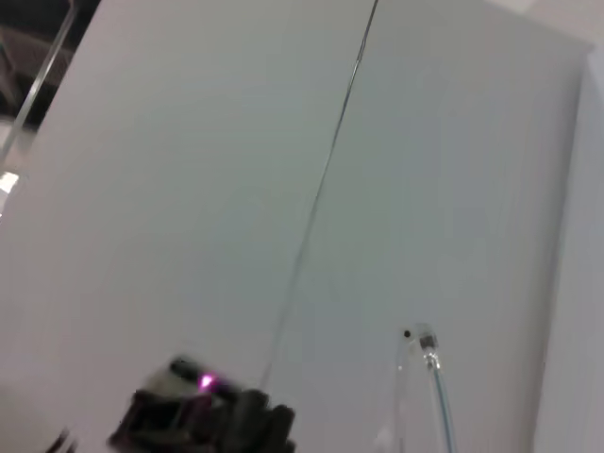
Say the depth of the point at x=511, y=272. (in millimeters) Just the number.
822
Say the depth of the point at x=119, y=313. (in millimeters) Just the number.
716
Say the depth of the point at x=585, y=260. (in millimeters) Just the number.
781
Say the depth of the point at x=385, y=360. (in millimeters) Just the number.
759
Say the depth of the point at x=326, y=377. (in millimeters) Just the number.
741
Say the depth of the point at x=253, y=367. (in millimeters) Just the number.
728
